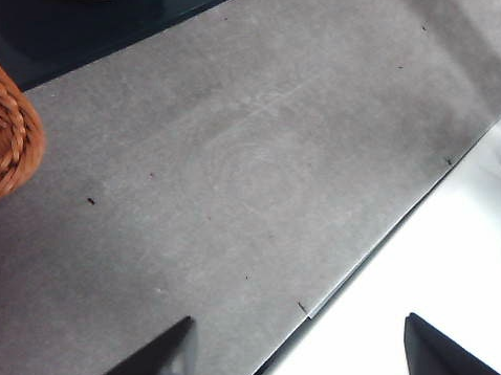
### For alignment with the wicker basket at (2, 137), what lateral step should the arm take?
0.155m to the left

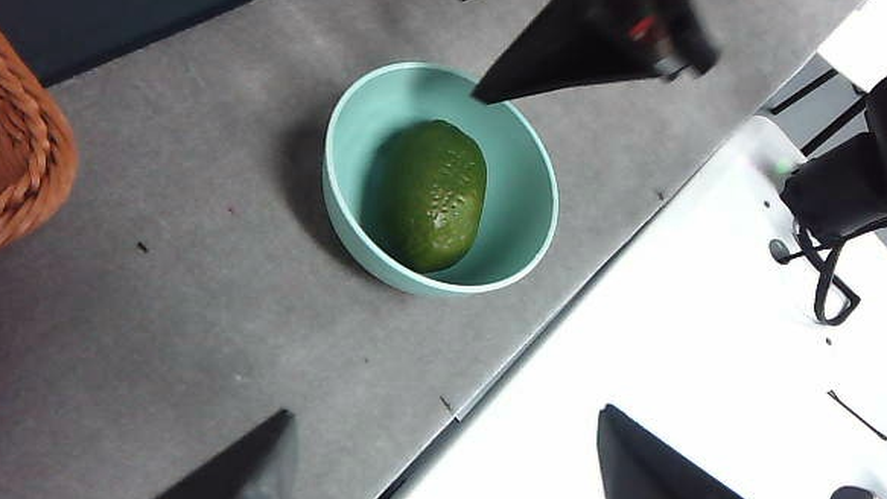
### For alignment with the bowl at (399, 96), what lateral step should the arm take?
0.027m to the left

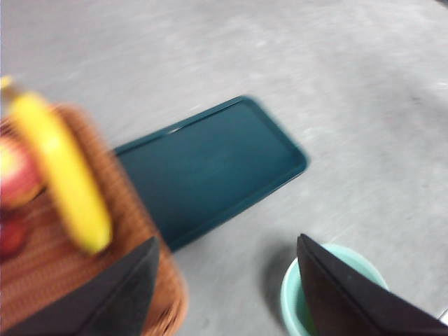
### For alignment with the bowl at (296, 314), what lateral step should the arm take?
0.075m to the right

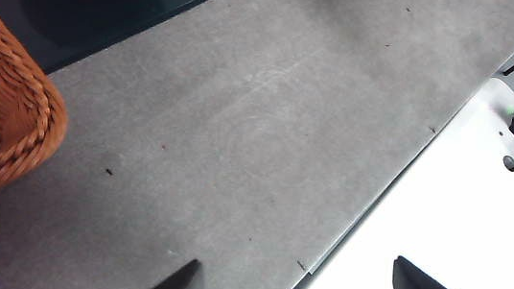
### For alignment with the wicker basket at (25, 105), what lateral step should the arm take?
0.160m to the left

